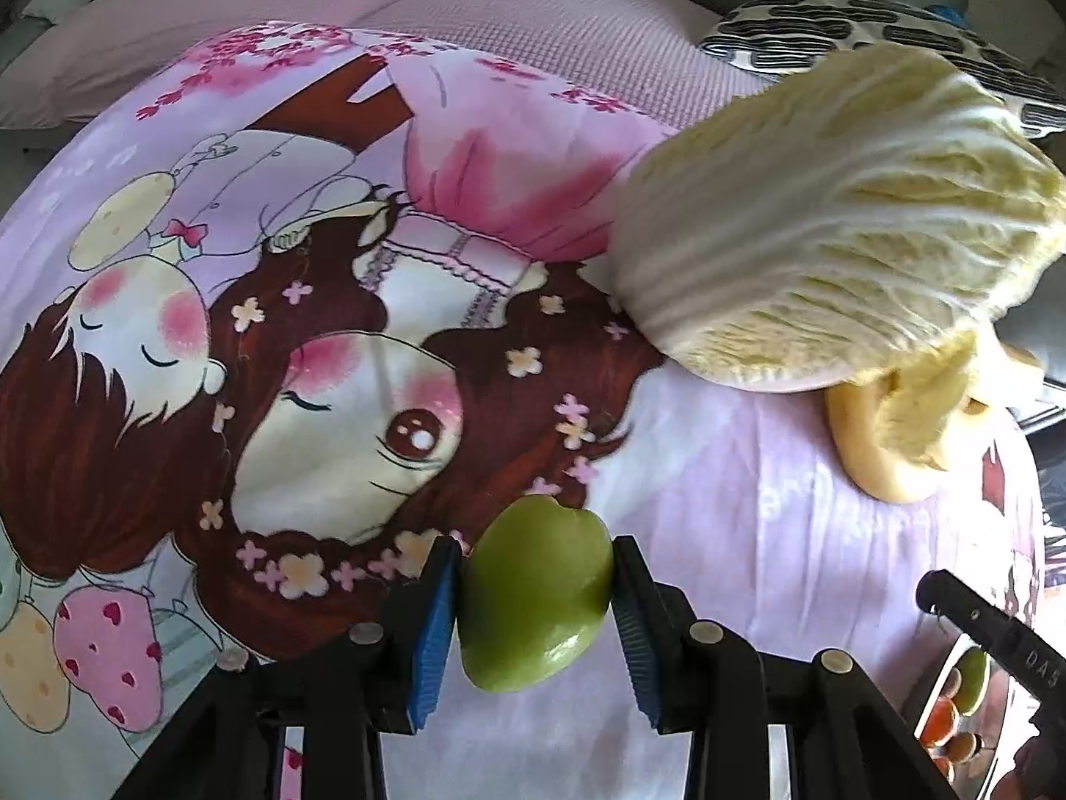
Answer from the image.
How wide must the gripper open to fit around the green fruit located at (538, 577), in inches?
Approx. 1.3 inches
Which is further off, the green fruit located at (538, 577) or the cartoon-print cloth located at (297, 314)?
The cartoon-print cloth
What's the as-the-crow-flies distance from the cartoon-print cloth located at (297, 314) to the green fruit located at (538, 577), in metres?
Approx. 0.130 metres
